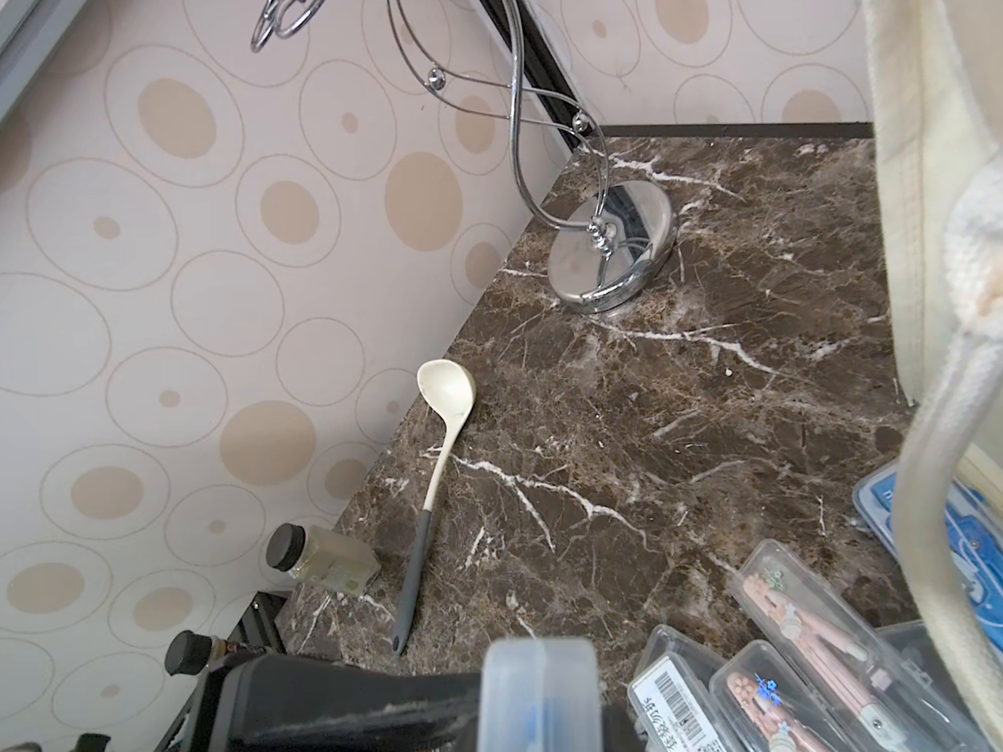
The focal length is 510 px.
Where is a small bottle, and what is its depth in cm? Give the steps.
Location: (332, 560)
Edges: (270, 539), (373, 577)
Size in the image = sqrt((373 - 270)**2 + (577 - 539)**2) = 110 px
Real size ~ 10.7 cm
Distance from the camera = focal length * real size / size in the image = 510 * 10.7 / 110 = 49.6 cm
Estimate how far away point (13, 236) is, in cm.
42.2
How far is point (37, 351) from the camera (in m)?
0.46
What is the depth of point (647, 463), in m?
0.42
